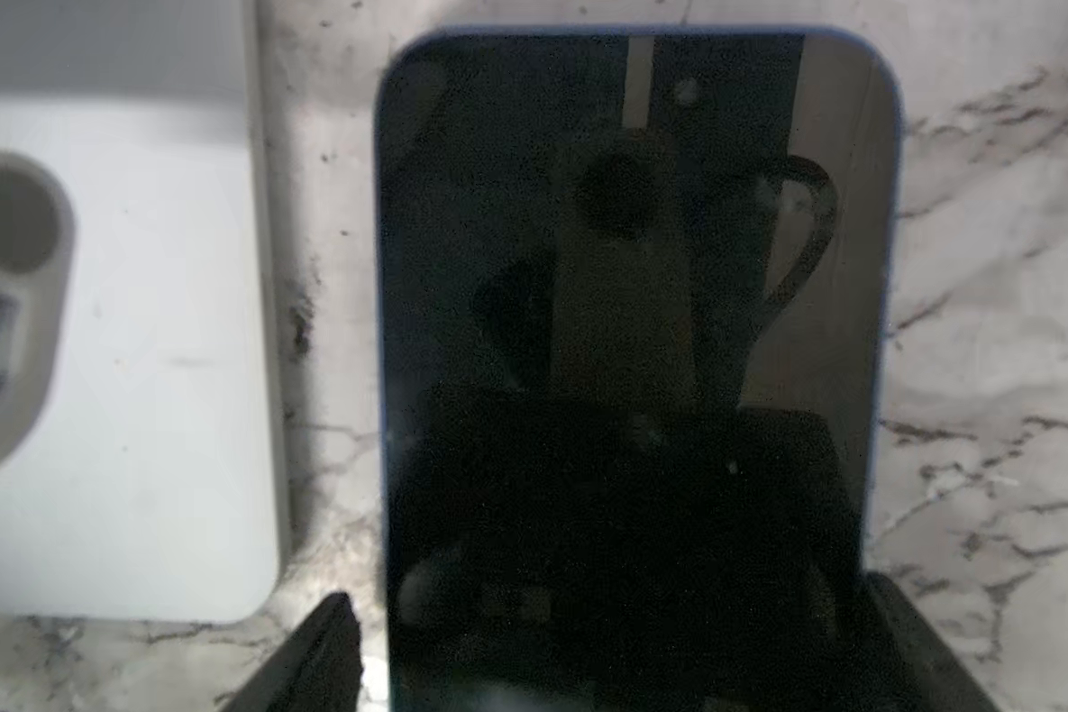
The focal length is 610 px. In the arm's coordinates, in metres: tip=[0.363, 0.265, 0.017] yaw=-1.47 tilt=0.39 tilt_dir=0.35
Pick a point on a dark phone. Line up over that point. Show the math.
Dark phone: at (633, 237)
Going straight down, the gripper lands at: (558, 631)
Error right in the image ≈ 0.011 m
Error up in the image ≈ 0.058 m
Image right, in the arm's axes = (cos(yaw), sin(yaw)) = (cos(-1.47), sin(-1.47)) = (0.101, -0.995)
Image up, in the arm's axes = (-sin(yaw), cos(yaw)) = (0.995, 0.101)
Move = error right × image right + error up × image up = 0.011 × (0.101, -0.995) + 0.058 × (0.995, 0.101) = (0.059, -0.005) m
Goal = tip + move = (0.363, 0.265) + (0.059, -0.005) = (0.422, 0.260) m
Distance to move = √(0.059² + (-0.005)²) = 0.059 m
Lined up already (within 0.02 m)? 0.059 ≥ 0.02, so no
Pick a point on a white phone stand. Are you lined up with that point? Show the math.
White phone stand: at (99, 377)
Going straight down, the gripper lands at: (558, 631)
Error right in the image ≈ -0.072 m
Error up in the image ≈ 0.037 m
Image right, in the arm's axes = (cos(yaw), sin(yaw)) = (cos(-1.47), sin(-1.47)) = (0.101, -0.995)
Image up, in the arm's axes = (-sin(yaw), cos(yaw)) = (0.995, 0.101)
Move = error right × image right + error up × image up = -0.072 × (0.101, -0.995) + 0.037 × (0.995, 0.101) = (0.030, 0.075) m
Goal = tip + move = (0.363, 0.265) + (0.030, 0.075) = (0.393, 0.340) m
Distance to move = √(0.030² + 0.075²) = 0.081 m
Lined up (within 0.02 m)? 0.081 ≥ 0.02, so no
